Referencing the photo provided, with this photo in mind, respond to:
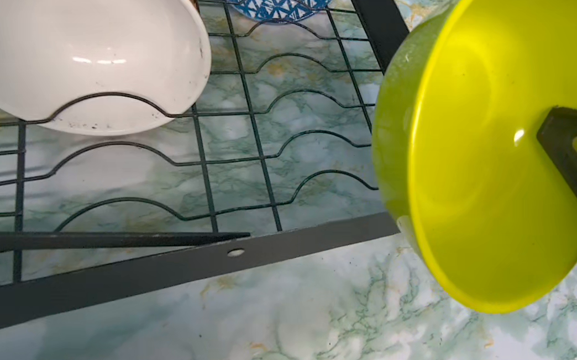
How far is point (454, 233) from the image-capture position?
0.495 feet

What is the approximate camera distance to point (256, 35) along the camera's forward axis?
34.1 centimetres

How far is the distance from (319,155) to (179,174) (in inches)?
3.99

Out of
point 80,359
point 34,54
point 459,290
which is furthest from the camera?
point 34,54

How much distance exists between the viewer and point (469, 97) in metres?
0.151

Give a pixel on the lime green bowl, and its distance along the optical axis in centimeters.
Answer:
[498, 139], 15.6 centimeters

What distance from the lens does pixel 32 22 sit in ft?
0.800

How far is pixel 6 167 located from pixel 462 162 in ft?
0.852

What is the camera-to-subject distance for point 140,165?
0.271 metres

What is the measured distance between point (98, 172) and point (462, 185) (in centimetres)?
22.2

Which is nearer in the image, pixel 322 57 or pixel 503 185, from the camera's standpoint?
pixel 503 185

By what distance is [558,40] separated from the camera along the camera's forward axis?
0.129m

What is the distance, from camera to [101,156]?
0.885 feet

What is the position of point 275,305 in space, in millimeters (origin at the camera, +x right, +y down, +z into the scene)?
(-6, 75, 247)

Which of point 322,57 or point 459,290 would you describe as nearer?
point 459,290

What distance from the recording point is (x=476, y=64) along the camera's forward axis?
0.147 meters

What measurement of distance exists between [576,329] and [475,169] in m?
0.226

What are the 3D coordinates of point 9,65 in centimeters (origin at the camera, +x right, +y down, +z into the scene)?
(-14.7, -5.8, 24.0)
